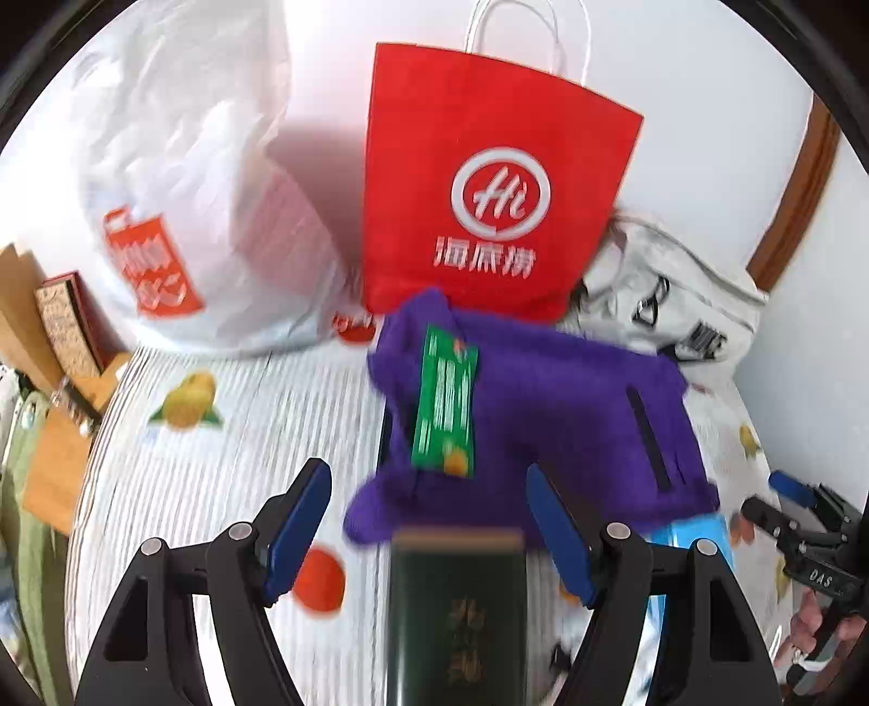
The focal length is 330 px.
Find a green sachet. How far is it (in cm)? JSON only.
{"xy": [446, 408], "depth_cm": 26.8}
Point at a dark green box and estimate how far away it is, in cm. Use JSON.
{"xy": [459, 613], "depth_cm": 14.5}
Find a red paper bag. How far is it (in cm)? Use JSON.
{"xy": [489, 184], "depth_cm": 23.6}
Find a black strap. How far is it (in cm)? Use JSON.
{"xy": [646, 437], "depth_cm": 31.0}
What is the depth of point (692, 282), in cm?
29.0
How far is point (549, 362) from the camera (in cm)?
34.3
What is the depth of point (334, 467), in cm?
24.9
